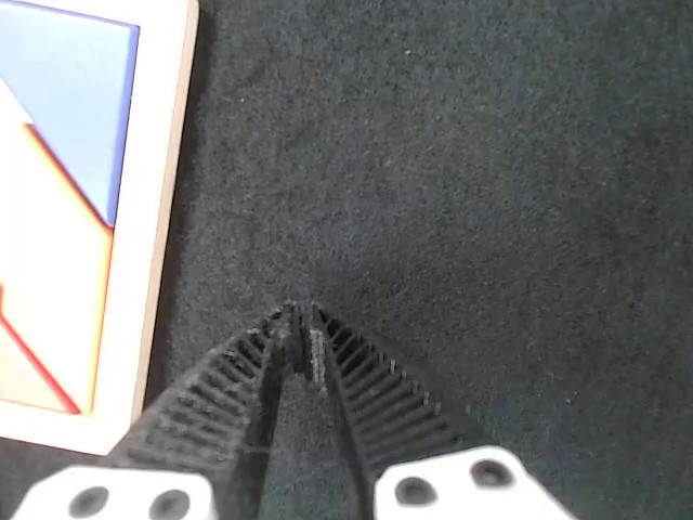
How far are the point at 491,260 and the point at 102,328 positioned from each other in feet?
0.345

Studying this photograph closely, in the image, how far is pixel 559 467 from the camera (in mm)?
141

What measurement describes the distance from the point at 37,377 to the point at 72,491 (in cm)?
7.3

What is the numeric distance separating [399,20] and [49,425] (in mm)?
142

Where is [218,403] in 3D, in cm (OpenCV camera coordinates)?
(-2.3, 2.8, 9.2)

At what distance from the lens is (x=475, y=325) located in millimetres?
135

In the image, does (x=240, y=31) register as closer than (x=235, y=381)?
No

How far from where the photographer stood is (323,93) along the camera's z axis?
0.127m

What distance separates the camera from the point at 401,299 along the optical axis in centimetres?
13.4

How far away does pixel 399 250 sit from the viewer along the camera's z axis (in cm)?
13.3

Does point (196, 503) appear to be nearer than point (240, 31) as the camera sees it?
Yes

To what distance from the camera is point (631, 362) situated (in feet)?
0.450

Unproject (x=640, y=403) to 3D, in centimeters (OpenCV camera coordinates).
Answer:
(8.4, 4.3, 13.9)

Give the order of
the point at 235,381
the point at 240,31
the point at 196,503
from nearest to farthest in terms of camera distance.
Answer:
the point at 196,503, the point at 235,381, the point at 240,31

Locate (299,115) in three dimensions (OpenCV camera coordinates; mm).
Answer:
(-11, -36, 128)

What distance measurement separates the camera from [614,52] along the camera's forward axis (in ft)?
0.411

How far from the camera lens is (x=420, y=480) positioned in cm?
7.6

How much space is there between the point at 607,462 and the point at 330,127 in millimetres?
123

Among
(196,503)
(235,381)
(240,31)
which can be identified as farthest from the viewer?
(240,31)

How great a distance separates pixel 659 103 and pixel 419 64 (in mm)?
63

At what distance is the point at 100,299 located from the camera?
12.9 centimetres

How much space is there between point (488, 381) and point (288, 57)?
0.102 m
